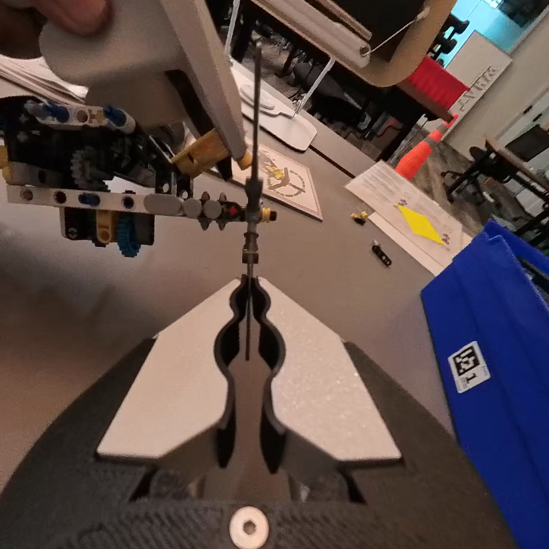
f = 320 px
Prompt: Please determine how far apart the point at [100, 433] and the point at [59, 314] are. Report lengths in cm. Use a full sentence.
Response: Measured in 3D, the distance from the point at [100, 433] to the point at [59, 314] is 13.1 centimetres.

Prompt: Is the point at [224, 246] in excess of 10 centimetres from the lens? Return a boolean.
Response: True

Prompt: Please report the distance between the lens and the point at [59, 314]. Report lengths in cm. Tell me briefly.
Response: The depth of the point at [59, 314] is 16.5 centimetres.

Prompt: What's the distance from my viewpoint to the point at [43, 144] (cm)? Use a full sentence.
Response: The distance from the camera to the point at [43, 144] is 14.1 centimetres.

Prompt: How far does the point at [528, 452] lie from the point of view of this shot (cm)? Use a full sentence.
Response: The camera sees the point at [528, 452] at a depth of 20.6 centimetres.

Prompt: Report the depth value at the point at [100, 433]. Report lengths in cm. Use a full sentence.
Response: The point at [100, 433] has a depth from the camera of 6.2 centimetres.

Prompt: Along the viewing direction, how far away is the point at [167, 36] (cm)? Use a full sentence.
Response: As far as I can tell, the point at [167, 36] is 12.3 centimetres from the camera.

